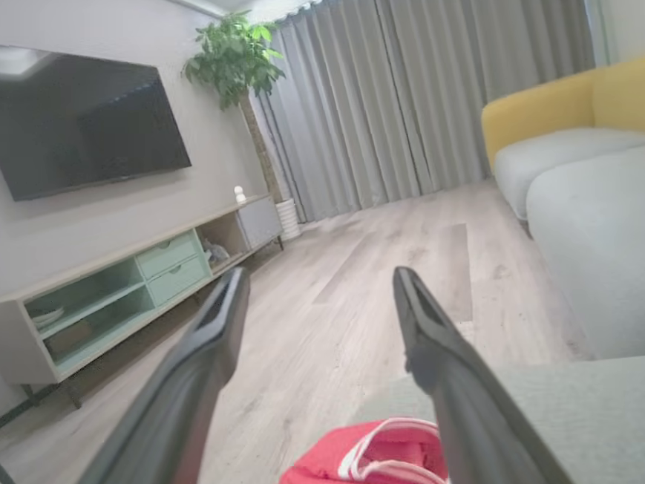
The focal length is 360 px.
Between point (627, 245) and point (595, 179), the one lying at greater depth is point (595, 179).
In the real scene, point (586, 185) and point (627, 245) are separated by 18 inches, point to point.
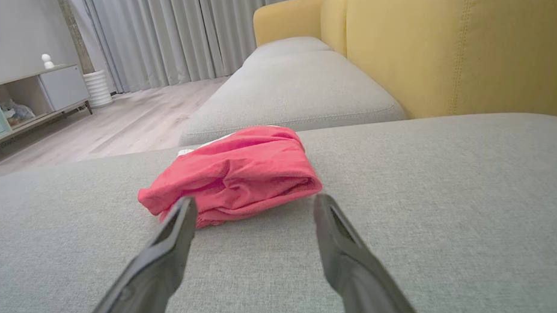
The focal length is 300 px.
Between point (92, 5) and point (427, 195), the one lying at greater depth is point (92, 5).
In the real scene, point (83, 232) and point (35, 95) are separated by 112 inches, point to point.
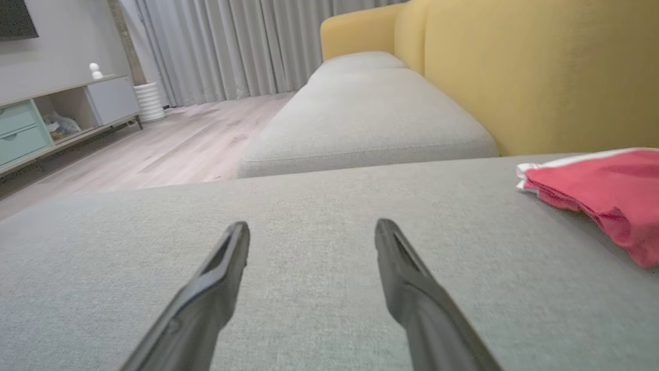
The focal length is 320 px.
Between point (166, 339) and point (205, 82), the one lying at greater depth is point (205, 82).
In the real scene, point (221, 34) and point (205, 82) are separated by 22 inches, point to point.
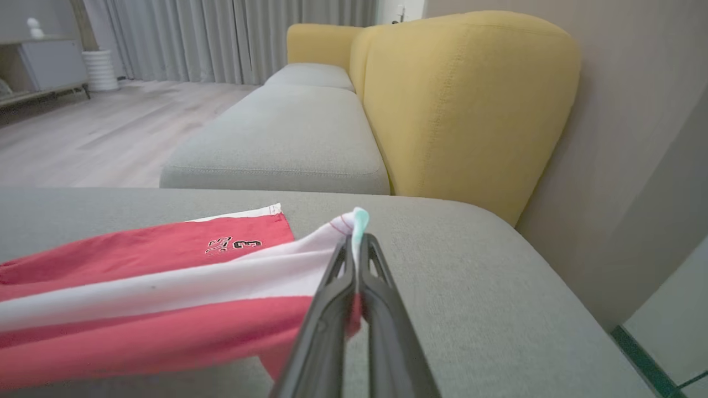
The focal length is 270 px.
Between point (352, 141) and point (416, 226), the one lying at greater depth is point (352, 141).
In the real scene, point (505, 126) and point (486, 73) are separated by 4 inches, point to point.
